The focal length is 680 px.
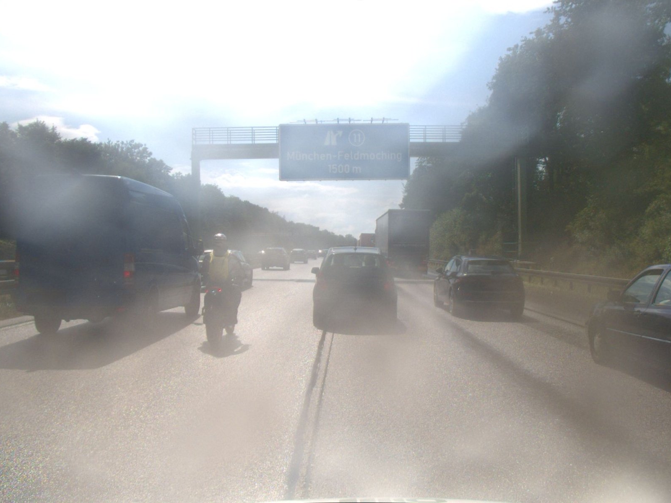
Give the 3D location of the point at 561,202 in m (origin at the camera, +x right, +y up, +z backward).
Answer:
(16.00, 3.33, -47.50)

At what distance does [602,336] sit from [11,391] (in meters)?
7.47

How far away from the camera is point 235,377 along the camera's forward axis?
8.26 meters

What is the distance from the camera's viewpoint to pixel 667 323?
748cm

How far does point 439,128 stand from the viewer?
42.4 metres

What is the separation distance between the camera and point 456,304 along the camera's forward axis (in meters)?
15.9

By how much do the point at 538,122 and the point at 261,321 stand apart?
1505 inches

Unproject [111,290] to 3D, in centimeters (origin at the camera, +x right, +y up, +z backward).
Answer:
(-356, -59, -1091)

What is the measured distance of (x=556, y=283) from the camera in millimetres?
28601

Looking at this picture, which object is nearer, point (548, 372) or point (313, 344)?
point (548, 372)

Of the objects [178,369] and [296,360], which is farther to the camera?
[296,360]

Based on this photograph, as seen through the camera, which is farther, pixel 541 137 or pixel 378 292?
pixel 541 137

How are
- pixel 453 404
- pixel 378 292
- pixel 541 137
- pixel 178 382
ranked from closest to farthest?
1. pixel 453 404
2. pixel 178 382
3. pixel 378 292
4. pixel 541 137

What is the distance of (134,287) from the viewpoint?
11.0 metres

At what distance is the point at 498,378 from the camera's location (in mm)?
8202

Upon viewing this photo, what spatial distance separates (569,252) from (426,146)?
34.9 feet

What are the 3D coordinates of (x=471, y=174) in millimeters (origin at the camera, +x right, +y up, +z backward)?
(10604, 5740, -52513)

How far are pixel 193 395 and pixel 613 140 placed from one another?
4678 cm

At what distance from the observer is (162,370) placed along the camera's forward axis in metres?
8.58

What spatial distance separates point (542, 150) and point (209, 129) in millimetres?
24019

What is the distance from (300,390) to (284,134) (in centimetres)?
3520

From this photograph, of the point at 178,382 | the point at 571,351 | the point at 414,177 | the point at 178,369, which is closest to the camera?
the point at 178,382

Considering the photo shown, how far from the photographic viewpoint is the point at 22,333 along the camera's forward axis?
428 inches
